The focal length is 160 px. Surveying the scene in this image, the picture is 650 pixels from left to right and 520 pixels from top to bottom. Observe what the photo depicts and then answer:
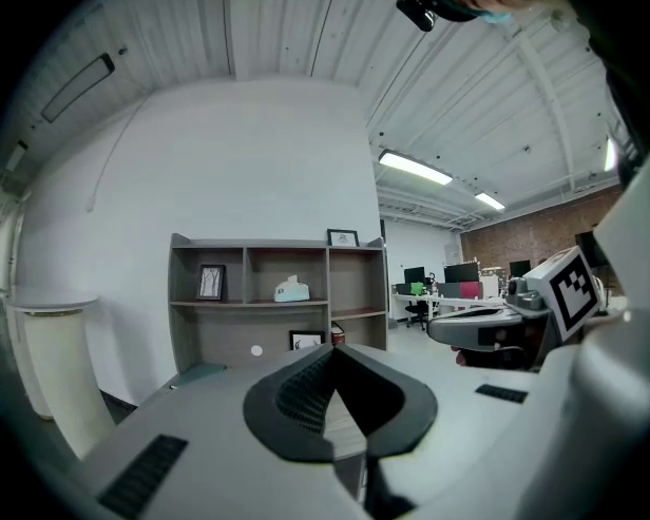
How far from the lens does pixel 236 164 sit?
0.70 meters

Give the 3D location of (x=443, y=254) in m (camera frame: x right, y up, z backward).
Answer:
(3.391, 0.158, -3.907)

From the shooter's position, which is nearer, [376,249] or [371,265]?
[376,249]

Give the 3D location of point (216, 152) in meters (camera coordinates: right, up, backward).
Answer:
(-0.599, 0.595, -0.685)

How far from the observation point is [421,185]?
2523 millimetres

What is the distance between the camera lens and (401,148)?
1793 mm

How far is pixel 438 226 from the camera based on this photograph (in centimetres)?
400.9

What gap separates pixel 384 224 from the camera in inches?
140.86

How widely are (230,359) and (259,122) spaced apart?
129.8cm

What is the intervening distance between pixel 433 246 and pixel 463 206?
1.32m

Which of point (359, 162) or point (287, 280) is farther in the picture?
point (359, 162)

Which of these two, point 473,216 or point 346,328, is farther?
point 473,216

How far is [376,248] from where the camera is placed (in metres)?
0.66

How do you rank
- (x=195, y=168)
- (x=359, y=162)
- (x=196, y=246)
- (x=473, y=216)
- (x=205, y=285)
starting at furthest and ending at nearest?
1. (x=473, y=216)
2. (x=359, y=162)
3. (x=195, y=168)
4. (x=205, y=285)
5. (x=196, y=246)

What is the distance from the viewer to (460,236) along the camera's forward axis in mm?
4081

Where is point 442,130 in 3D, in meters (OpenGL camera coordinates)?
(1.440, 1.616, -1.355)

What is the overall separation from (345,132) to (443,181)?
1.80m

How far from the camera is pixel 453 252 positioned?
402.2 cm

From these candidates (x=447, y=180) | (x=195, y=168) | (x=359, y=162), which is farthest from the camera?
(x=447, y=180)

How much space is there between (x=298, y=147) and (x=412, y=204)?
3245 millimetres

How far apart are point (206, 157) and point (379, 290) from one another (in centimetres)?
113.6

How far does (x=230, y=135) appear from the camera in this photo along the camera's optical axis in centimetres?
71.4

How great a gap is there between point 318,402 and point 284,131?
114.5 cm
